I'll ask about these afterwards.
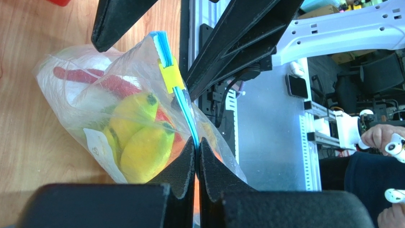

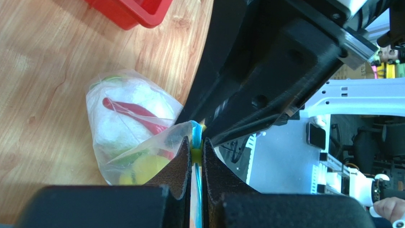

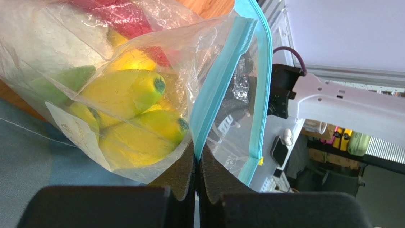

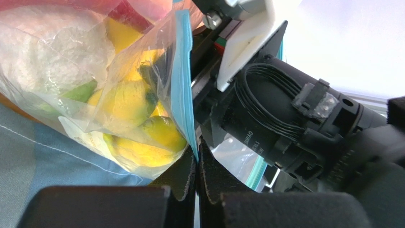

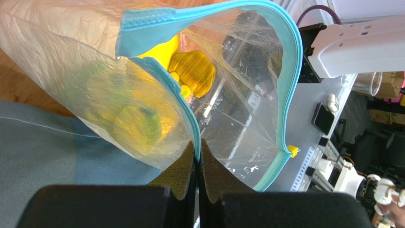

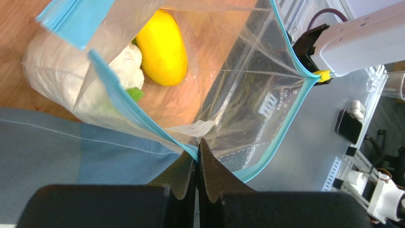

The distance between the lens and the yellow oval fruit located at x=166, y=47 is 11 in.
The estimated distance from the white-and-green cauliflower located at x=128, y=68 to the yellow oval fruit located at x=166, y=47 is 2 in.
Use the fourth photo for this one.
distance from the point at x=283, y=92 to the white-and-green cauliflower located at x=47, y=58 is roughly 6 in
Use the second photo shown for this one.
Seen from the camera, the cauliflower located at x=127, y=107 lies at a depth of 10 in.
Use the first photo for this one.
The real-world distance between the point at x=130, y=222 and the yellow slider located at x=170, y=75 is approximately 3 in.
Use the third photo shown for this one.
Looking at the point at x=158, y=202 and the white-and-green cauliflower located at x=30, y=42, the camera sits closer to the point at x=158, y=202.
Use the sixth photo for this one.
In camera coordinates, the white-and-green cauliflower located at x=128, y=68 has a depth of 11 in.
